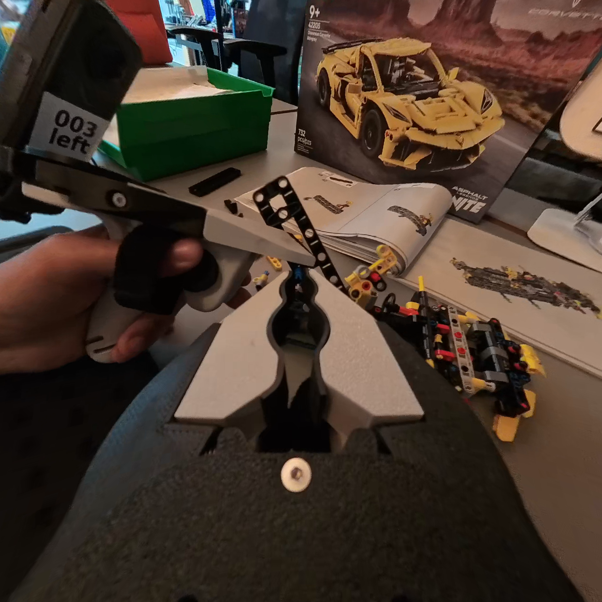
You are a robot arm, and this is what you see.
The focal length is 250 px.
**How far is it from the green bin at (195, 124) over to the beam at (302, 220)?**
approx. 37.5 cm

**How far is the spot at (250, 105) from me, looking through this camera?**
approx. 44.3 cm

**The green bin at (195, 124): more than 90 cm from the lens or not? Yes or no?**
no

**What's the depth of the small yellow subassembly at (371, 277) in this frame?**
approx. 16.0 cm

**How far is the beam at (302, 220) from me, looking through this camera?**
approx. 15.0 cm

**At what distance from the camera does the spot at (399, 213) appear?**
approx. 32.4 cm

